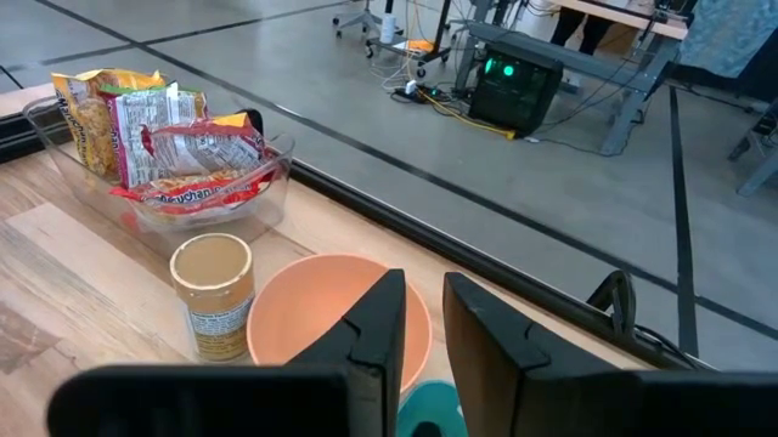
- Which way should the end effector shift to line up with the orange bowl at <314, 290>, left or right?
- Left, judging by the image.
- Do you need to move left to be aligned with the snack bag at <207, 146>? True or false?
- True
- how far do I still have to push forward to be even with the orange bowl
Measure in centimeters.
- Roughly 23.5cm.
